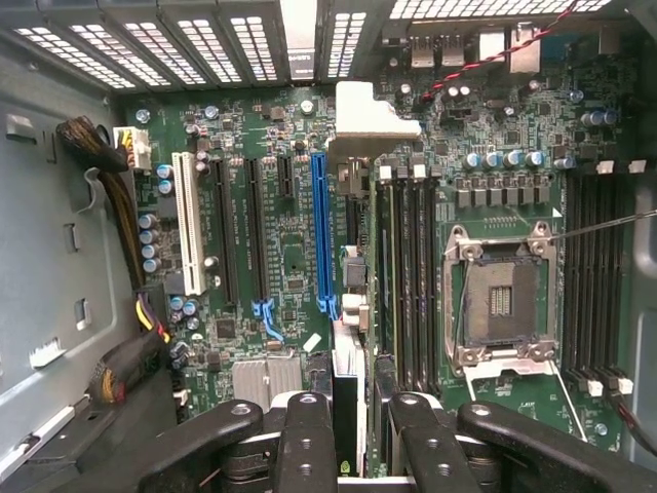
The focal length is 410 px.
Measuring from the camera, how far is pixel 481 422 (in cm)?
9.8

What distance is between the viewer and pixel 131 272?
25.2 cm

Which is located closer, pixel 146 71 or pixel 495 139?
pixel 146 71

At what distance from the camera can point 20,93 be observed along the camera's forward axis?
0.548 feet

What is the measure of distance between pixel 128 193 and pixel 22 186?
8.2 cm

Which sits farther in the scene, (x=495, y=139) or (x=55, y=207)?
(x=495, y=139)

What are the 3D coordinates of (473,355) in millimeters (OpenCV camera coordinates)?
(98, 70, 269)

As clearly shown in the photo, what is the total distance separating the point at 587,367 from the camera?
0.28 meters

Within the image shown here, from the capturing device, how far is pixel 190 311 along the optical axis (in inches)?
10.04

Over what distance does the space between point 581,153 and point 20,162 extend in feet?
1.00

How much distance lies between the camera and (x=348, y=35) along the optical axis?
17.6cm

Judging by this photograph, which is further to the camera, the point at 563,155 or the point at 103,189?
the point at 563,155

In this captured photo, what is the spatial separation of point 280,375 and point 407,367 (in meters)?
0.08

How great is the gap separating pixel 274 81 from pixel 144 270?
142mm

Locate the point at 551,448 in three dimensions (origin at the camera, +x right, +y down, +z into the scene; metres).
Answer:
(0.048, 0.042, 0.086)

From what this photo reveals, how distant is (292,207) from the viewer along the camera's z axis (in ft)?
0.85

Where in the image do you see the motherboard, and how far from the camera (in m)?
[286, 236], 0.260 m

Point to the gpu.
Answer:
(354, 308)

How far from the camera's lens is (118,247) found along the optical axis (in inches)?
9.57
